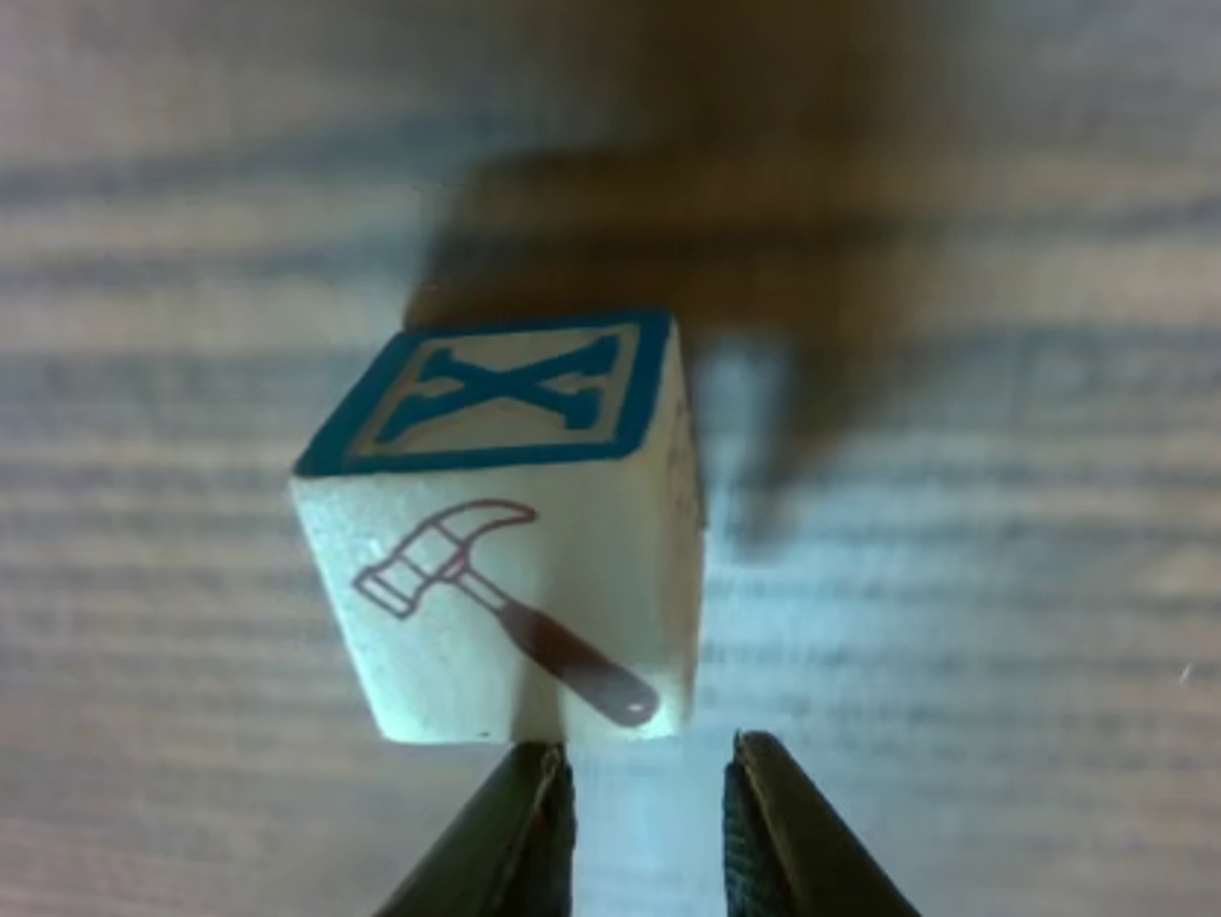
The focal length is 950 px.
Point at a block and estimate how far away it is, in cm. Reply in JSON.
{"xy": [498, 512], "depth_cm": 7.5}
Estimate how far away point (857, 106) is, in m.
0.085
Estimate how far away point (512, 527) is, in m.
0.075
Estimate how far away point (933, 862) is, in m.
0.136
